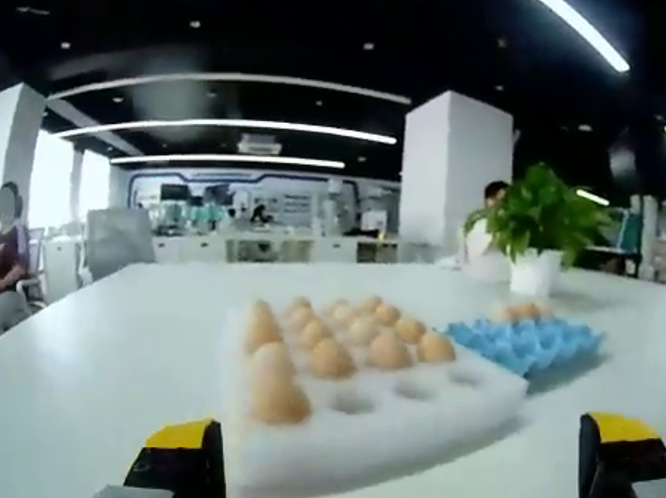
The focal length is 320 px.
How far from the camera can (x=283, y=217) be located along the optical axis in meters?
5.833

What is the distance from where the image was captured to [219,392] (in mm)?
266

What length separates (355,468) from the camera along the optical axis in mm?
167

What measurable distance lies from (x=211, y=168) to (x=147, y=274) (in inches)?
208.44

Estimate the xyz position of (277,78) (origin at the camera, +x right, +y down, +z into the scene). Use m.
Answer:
(-0.745, -2.031, 3.394)

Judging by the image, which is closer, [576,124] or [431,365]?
[431,365]

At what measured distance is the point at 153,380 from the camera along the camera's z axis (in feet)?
0.883

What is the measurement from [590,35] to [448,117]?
1.962m

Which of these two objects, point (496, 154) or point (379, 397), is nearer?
point (379, 397)

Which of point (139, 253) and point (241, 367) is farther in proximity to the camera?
point (139, 253)

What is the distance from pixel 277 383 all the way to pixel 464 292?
66.0 cm

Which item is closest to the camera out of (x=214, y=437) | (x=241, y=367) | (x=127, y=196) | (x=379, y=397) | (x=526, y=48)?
(x=214, y=437)

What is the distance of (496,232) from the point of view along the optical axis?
0.759 meters

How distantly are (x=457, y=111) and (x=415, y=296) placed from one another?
130.43 inches

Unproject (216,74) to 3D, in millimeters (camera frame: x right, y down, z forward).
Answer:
(-1455, -2033, 3148)

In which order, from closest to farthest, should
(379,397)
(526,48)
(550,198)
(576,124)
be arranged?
1. (379,397)
2. (550,198)
3. (526,48)
4. (576,124)

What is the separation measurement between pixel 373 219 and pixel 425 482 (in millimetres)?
3751

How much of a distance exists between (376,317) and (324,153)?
5787 millimetres

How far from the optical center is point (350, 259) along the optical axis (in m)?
2.993

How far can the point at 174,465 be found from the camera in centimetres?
7.0

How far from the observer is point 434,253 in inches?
134.63

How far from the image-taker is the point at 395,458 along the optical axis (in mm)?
175

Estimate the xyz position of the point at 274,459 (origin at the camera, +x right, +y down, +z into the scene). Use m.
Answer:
(-0.041, 0.123, 0.158)
